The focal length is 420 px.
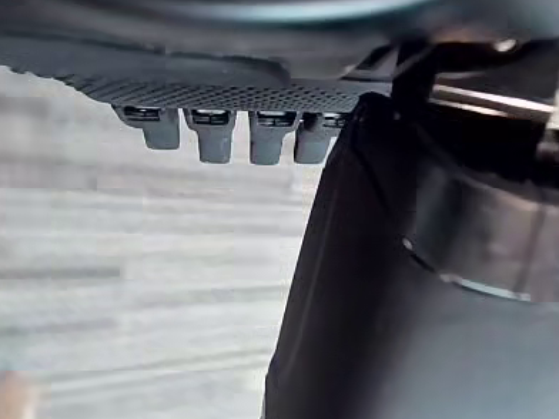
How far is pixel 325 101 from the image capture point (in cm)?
7.7

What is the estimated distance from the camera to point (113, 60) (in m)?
0.06

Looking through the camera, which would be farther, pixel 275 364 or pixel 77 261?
pixel 77 261

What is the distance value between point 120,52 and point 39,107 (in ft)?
1.91

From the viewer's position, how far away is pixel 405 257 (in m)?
0.05

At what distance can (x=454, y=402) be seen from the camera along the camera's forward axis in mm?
50

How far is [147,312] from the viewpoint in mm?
669

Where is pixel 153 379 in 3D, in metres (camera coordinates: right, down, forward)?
(-0.204, 0.274, 0.690)

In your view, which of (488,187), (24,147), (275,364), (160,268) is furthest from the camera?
(160,268)

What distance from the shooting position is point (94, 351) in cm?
63.2

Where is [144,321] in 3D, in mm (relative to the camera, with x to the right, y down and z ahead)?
(-213, 176, 668)

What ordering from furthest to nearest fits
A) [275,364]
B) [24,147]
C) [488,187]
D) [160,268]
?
[160,268] → [24,147] → [275,364] → [488,187]

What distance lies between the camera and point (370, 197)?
0.173ft

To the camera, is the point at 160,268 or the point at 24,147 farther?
the point at 160,268

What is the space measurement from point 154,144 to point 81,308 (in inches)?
21.38

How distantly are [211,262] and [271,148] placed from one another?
58.4 cm

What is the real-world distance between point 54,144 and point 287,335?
58.9 cm

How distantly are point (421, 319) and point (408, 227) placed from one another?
0.40 inches

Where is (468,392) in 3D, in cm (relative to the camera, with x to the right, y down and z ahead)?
(2.1, 2.0, 5.0)

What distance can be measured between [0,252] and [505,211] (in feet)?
2.09

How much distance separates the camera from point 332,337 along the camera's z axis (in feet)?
0.18

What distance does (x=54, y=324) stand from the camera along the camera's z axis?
59.4 centimetres
